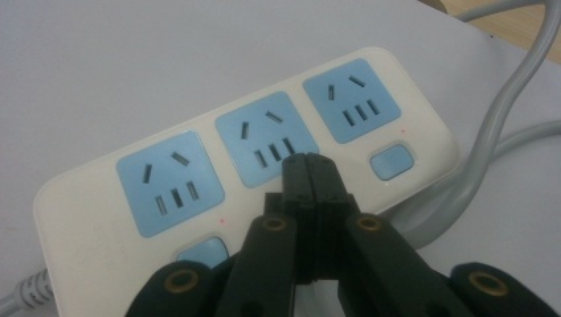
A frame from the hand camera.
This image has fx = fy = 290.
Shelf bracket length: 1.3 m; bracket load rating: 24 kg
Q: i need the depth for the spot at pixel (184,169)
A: 4.5 inches
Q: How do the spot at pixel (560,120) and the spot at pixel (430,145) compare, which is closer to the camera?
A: the spot at pixel (430,145)
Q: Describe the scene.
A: A white power strip with three light blue socket panels and blue switches lies at an angle on a pale surface. A thick grey cable curves along the right side, and the black gripper fingers reach in from the bottom, covering part of the strip. A bit of wood-coloured surface shows in the top right corner.
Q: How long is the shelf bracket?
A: 1.3 m
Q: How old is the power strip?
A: I can't tell its age from a photo.
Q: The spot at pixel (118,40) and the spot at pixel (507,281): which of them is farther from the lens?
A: the spot at pixel (118,40)
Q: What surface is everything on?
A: It's on a plain, pale grey or whitish surface.
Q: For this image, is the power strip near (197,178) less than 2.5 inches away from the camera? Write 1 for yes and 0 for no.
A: 0
